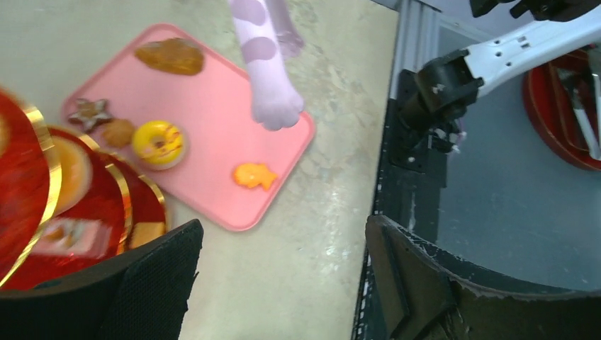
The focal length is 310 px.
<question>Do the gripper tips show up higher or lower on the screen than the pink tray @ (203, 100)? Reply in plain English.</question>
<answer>The gripper tips are lower in the picture.</answer>
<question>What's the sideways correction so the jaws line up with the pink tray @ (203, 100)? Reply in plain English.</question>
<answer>Around 0.146 m left.</answer>
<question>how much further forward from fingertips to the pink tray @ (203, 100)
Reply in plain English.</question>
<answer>0.312 m.</answer>
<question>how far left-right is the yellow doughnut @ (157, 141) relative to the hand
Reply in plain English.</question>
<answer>About 0.187 m left, I think.</answer>
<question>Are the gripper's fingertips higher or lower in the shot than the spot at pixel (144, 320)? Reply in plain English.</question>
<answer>In the shot, the gripper's fingertips appear higher than the spot at pixel (144, 320).</answer>
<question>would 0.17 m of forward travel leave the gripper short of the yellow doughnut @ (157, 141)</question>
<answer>yep</answer>
